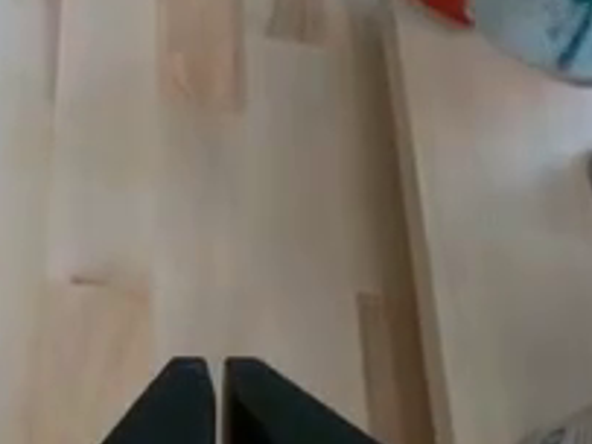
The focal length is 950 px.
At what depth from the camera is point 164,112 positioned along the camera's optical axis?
40.8 centimetres

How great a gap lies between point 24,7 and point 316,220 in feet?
0.515

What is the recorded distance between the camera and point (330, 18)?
0.478 metres

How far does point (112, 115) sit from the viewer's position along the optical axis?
396 millimetres

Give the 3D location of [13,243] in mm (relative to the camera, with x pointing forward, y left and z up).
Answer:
(349, 108, -8)

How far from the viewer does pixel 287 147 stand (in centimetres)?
42.7

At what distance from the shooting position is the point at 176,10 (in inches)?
17.30

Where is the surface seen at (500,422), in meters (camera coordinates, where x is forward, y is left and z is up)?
(0.349, -0.070, -0.071)

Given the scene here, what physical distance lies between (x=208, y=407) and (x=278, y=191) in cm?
32.5

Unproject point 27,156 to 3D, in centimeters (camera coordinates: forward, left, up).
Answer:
(36.9, 10.8, 2.6)

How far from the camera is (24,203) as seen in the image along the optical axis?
359 millimetres

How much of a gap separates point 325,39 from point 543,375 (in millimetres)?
194

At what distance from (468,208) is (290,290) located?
77 mm

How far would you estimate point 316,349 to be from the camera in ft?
1.258

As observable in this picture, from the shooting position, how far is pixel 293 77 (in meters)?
0.449

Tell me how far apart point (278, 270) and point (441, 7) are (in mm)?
138

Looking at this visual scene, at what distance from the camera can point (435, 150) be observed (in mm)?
400
